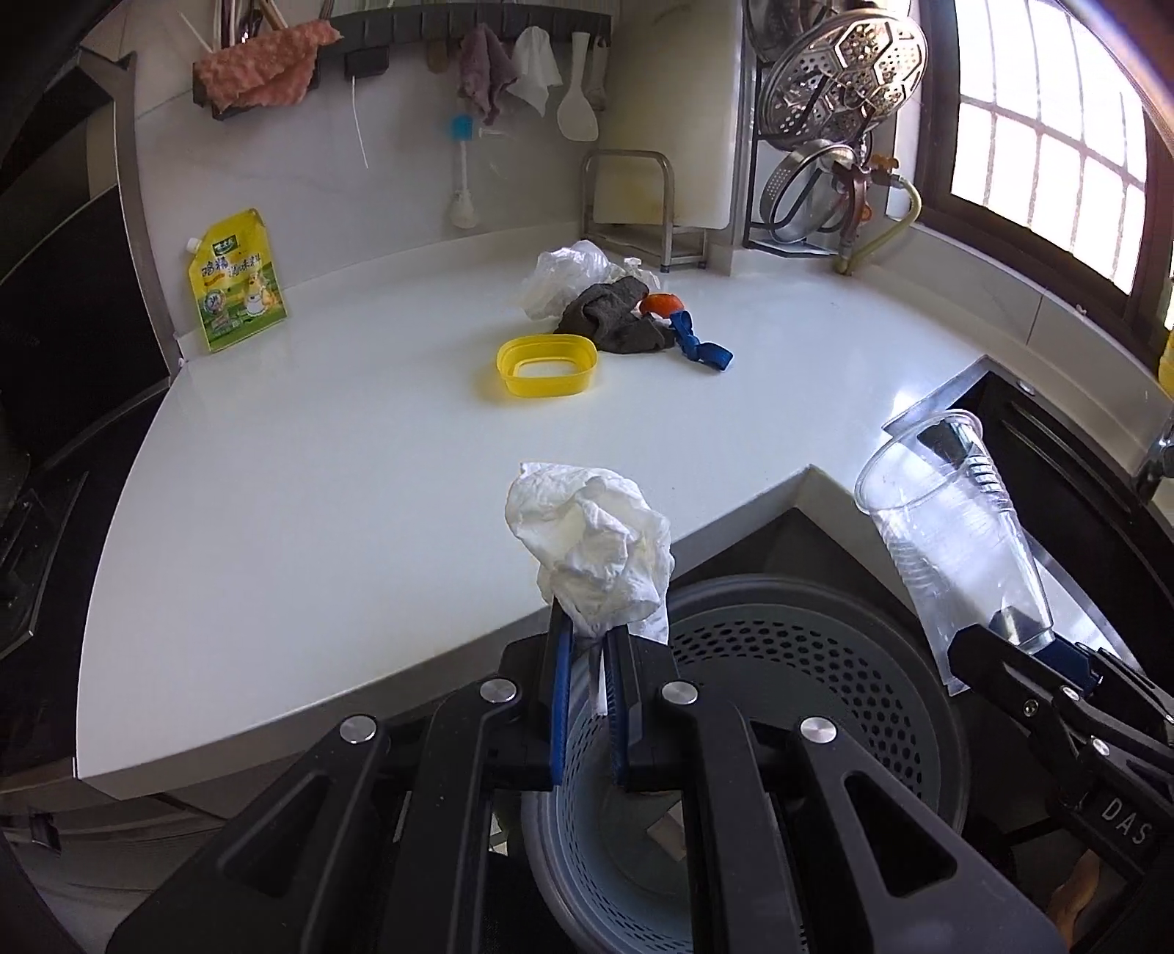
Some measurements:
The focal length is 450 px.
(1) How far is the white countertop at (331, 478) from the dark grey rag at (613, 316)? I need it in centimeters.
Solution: 24.1 centimeters.
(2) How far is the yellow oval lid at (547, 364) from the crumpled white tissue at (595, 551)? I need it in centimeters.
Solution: 26.7 centimeters.
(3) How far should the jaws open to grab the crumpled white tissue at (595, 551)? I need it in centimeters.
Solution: 3.6 centimeters.
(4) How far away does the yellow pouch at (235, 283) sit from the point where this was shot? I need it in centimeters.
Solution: 41.8 centimeters.
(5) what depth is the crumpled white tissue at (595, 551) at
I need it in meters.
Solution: 0.102 meters.
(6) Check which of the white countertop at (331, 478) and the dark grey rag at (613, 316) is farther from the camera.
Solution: The dark grey rag.
